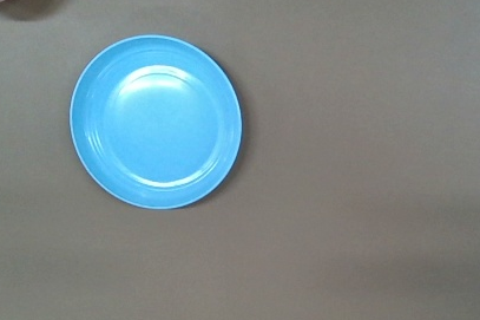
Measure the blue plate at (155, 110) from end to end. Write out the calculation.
Physical span ≈ 20.0 cm
Opposite edges: (155, 36), (155, 208)
Apparent span = 208 - 36 = 172 px
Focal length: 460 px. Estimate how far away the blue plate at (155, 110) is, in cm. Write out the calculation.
Depth = focal length * physical span / apparent span = 460 * 20.0 / 172 = 53.5 cm
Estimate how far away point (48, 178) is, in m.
0.565
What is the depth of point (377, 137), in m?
0.548
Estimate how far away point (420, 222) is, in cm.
56.9
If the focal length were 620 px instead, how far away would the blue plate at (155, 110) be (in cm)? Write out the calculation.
Depth = focal length * physical span / apparent span = 620 * 20.0 / 172 = 72.1 cm
